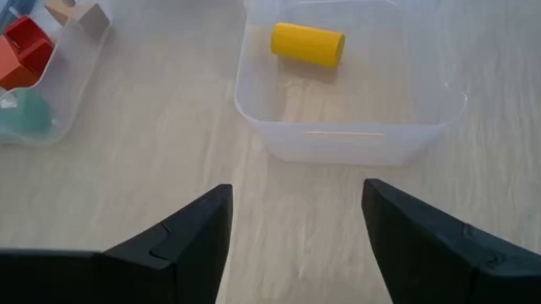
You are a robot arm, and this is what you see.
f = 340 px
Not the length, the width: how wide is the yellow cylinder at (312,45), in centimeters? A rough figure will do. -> about 3cm
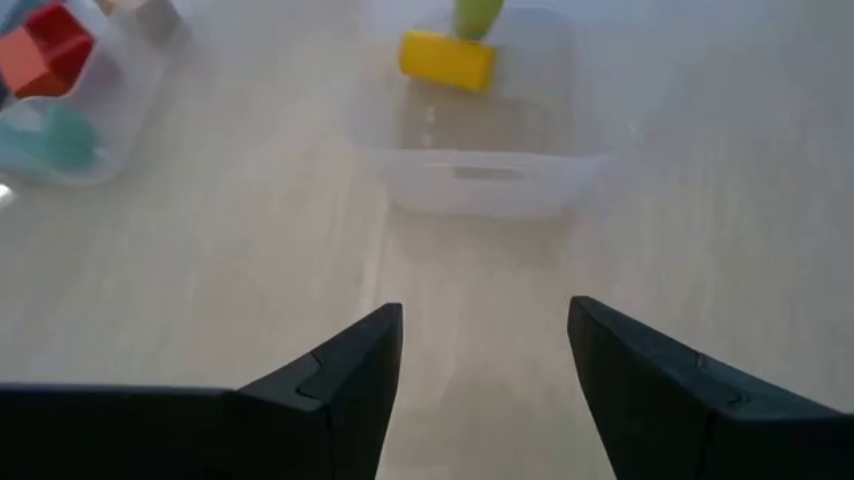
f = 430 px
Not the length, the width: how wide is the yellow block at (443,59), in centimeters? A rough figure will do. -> about 3cm
